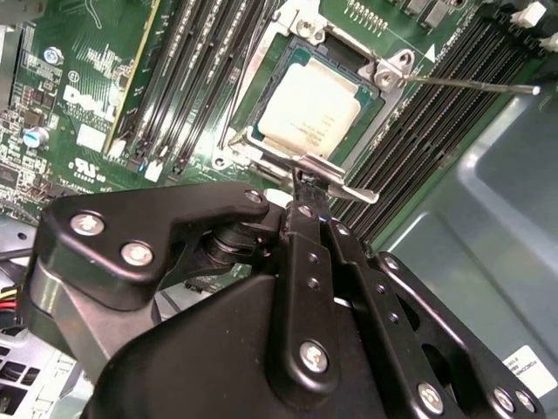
| more distant: the spot at (384, 30) or the spot at (165, 259) | the spot at (384, 30) |
| viewer distance to the cpu cover at (336, 176) | 16.8 cm |
| further back: the spot at (316, 292) or the spot at (268, 161) | the spot at (268, 161) |
